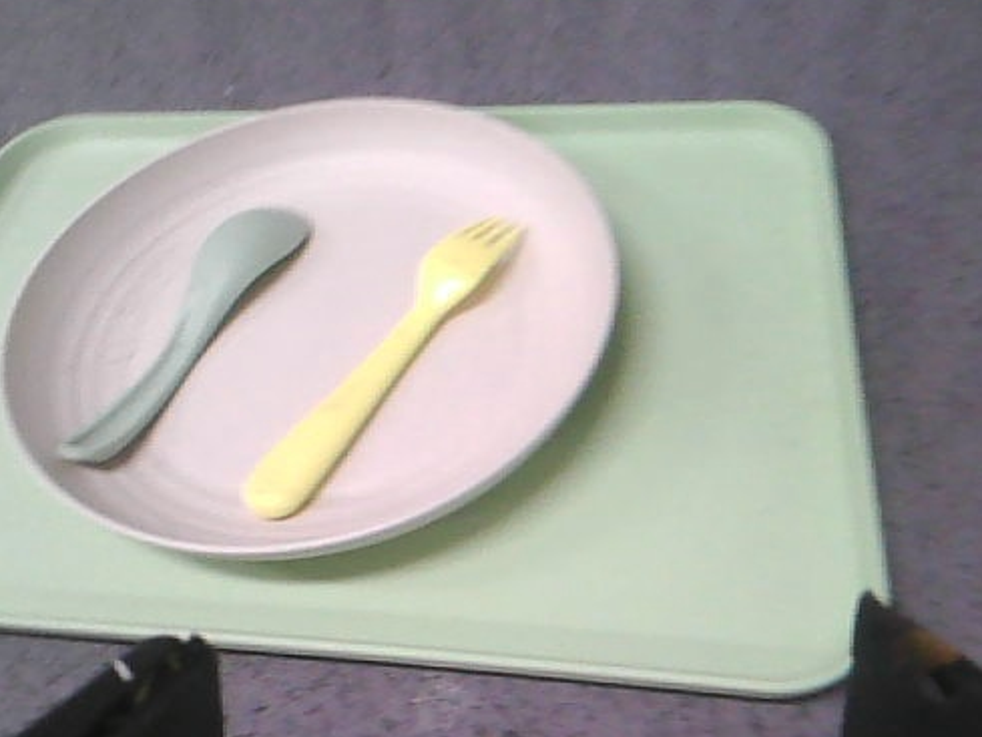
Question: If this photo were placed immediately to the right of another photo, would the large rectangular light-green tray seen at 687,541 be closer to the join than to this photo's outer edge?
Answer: no

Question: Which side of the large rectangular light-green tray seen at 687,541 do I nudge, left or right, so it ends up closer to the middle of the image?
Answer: right

